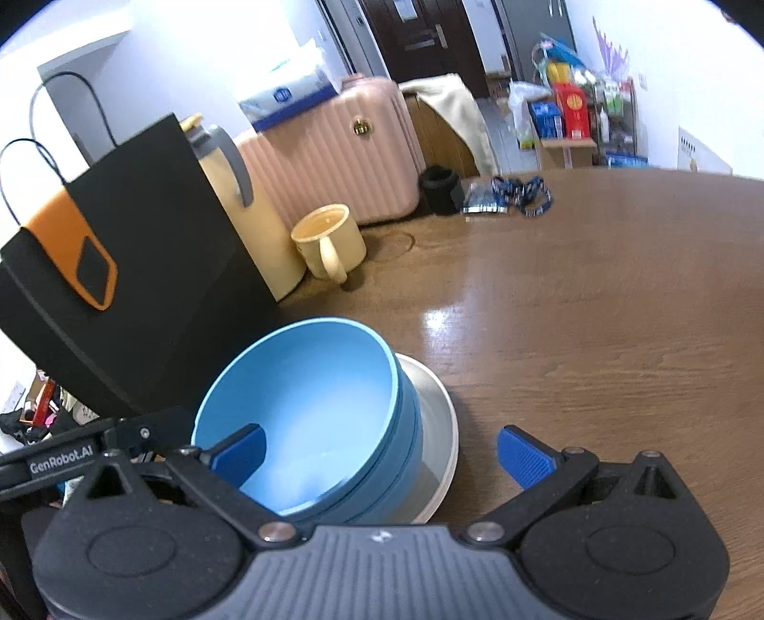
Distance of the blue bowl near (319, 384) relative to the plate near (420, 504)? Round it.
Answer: 5 in
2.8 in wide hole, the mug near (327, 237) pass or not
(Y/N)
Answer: N
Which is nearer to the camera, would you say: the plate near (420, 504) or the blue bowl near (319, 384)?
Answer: the plate
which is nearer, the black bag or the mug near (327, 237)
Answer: the black bag
